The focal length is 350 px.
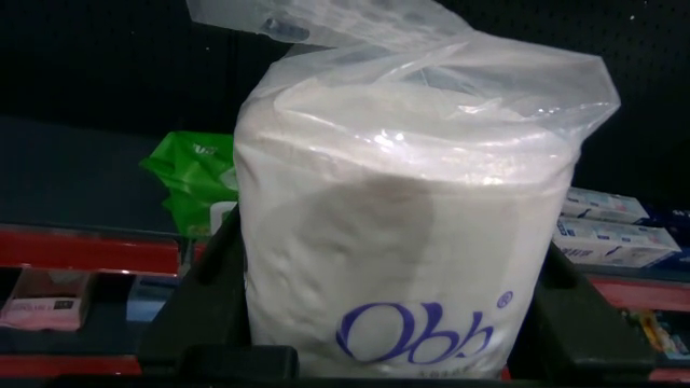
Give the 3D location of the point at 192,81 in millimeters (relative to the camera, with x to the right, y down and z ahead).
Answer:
(-217, -161, 502)

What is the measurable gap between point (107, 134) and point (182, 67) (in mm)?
144

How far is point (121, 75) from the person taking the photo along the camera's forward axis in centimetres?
48.2

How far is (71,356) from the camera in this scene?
1.994ft

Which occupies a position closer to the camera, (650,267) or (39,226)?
(39,226)

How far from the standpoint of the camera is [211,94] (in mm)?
515

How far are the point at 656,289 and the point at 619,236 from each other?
0.125 metres

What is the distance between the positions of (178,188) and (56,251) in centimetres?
16.0

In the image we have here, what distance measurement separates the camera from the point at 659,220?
1.660 feet

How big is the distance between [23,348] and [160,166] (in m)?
0.571

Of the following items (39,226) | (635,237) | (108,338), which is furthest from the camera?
(108,338)

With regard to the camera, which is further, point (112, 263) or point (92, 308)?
point (92, 308)

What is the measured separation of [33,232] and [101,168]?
0.284 ft

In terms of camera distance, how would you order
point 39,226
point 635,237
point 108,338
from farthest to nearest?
point 108,338 → point 635,237 → point 39,226

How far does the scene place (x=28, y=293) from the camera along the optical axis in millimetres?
608

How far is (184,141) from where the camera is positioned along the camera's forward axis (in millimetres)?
295

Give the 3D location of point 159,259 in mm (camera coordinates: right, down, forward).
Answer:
(-188, 66, 356)

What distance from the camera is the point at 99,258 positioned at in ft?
1.127

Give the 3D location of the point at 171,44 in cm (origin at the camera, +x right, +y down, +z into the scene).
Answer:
(-23.1, -20.0, 46.8)

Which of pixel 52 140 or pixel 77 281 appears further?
pixel 77 281

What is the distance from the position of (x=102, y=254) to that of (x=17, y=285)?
43.7 cm

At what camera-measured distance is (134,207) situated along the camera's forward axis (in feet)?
1.184

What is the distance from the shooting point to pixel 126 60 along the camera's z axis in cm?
47.2
